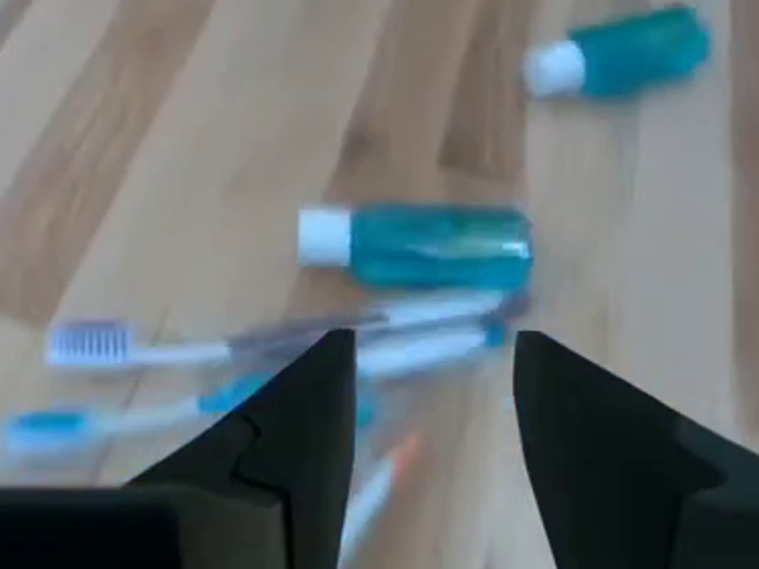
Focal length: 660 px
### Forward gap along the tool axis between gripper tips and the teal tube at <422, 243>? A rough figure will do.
14 cm

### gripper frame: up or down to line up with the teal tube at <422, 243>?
down

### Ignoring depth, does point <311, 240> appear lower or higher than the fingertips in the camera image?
higher

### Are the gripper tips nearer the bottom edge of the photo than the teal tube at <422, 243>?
yes

